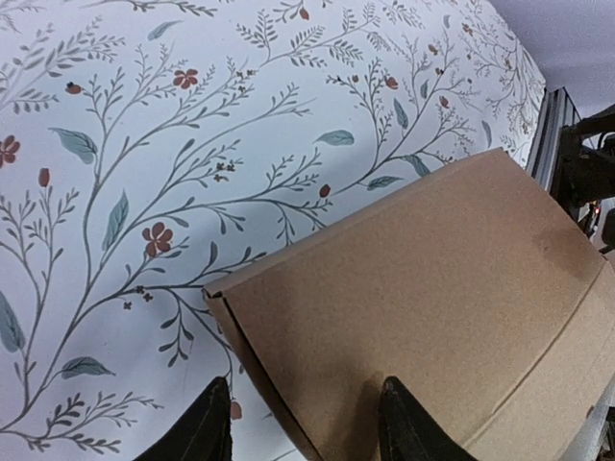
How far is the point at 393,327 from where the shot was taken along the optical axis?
106mm

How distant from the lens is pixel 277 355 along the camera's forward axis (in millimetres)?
97

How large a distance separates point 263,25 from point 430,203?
0.502 ft

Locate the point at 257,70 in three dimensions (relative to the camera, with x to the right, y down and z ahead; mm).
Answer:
(-28, -91, 177)

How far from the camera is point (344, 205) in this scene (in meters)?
0.185

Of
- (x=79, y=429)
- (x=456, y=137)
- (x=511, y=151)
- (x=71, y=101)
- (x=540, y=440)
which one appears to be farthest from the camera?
(x=511, y=151)

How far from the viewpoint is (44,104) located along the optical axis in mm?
125

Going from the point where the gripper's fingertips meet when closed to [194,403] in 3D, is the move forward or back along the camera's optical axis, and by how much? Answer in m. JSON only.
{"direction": "back", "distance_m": 0.018}

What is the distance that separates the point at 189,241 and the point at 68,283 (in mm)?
63

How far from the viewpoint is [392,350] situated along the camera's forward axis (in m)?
0.102

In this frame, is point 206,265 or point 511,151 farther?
point 511,151

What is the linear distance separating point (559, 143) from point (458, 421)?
1.381 ft

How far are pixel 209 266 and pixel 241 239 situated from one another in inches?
0.81

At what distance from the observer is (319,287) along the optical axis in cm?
10.9

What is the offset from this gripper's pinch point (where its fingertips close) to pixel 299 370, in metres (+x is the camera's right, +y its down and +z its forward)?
(-0.002, -0.007, 0.004)

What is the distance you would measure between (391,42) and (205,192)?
7.52 inches

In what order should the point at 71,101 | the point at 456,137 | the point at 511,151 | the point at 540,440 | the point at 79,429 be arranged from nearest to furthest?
the point at 540,440
the point at 79,429
the point at 71,101
the point at 456,137
the point at 511,151

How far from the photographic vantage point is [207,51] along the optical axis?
166 millimetres

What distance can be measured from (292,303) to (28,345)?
128 millimetres

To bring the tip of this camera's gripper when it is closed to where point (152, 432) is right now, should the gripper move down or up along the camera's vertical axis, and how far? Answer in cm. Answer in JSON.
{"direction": "down", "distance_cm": 4.7}

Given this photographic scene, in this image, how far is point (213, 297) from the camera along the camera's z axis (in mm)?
106

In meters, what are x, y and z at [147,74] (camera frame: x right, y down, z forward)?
(-0.085, -0.082, 0.150)

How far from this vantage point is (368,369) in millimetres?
98

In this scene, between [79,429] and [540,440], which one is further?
[79,429]

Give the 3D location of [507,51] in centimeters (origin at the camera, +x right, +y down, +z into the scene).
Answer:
(26.4, -22.6, 32.8)

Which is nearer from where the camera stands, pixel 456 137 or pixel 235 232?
pixel 235 232

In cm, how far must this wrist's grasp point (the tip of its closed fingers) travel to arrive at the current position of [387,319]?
3.8
